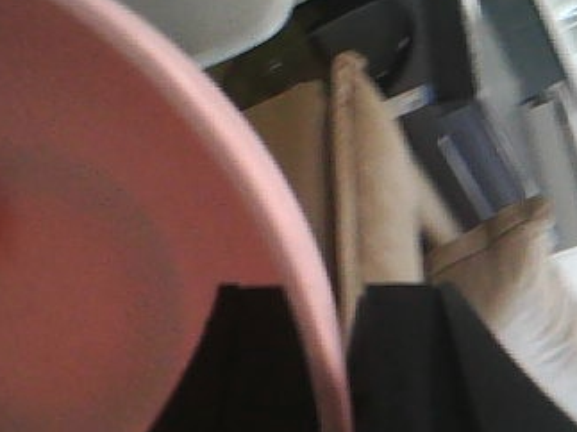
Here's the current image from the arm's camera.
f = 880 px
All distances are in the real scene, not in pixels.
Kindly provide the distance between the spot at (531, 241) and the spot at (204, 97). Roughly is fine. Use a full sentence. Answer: The vector from the spot at (531, 241) to the spot at (204, 97) has a length of 62 in.
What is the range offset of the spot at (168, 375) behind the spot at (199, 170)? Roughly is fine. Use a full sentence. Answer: The camera's distance to the spot at (168, 375) is greater than its distance to the spot at (199, 170) by 1 in.
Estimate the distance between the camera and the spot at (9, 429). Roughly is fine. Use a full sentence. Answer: In this image, the depth of the spot at (9, 429) is roughly 7 in.
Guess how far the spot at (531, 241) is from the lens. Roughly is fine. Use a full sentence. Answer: The spot at (531, 241) has a depth from the camera of 64 in.
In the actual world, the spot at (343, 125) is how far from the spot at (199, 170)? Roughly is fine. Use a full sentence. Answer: As the crow flies, the spot at (343, 125) to the spot at (199, 170) is 57 in.
